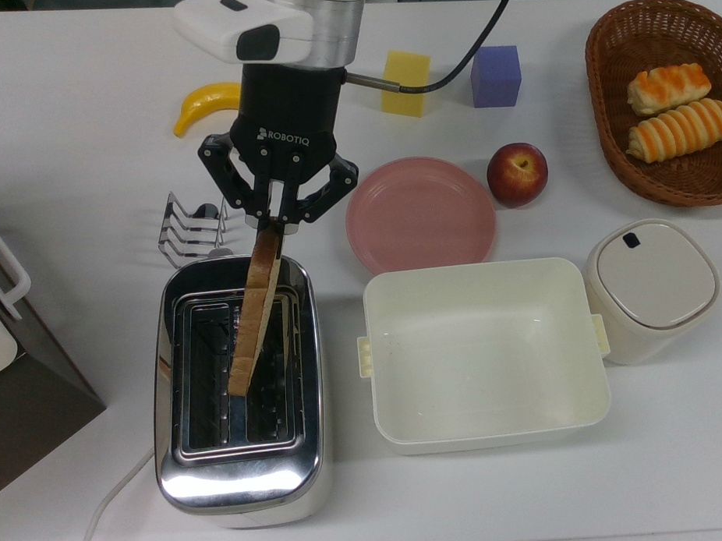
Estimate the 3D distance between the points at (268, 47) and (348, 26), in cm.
6.2
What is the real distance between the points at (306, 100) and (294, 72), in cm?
2.1
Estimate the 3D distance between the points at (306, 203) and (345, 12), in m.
0.170
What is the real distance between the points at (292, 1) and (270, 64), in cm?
5.8
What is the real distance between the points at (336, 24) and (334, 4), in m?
0.014
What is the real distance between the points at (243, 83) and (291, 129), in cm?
5.1
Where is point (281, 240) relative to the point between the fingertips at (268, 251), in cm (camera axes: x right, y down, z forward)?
1.4, -0.9, -1.8
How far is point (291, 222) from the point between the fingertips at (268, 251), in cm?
4.5
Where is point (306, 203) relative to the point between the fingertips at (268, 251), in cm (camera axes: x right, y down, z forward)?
3.6, -4.1, -2.5
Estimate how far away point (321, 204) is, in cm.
57.5
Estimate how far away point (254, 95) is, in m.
0.508
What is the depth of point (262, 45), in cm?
45.6
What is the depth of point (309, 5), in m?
0.462
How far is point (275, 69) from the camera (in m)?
0.496
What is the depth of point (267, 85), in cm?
49.9
